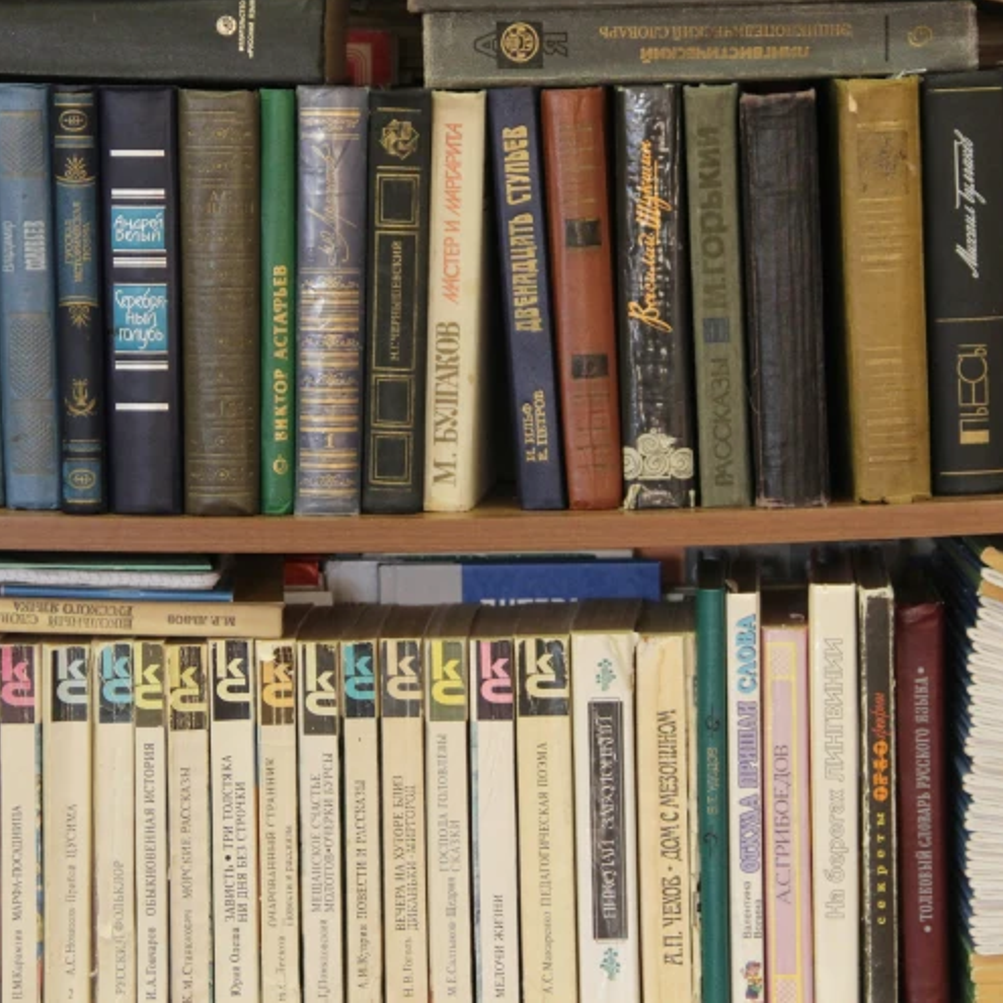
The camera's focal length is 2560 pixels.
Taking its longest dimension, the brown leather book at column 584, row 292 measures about 0.20 m.
